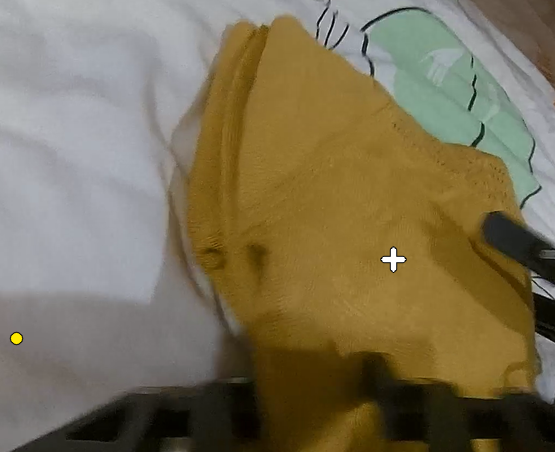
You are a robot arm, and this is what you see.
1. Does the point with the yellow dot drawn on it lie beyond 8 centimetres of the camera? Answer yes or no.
Yes.
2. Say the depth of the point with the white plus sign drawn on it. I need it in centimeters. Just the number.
16.3
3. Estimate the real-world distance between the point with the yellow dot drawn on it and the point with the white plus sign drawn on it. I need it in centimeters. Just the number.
14.3
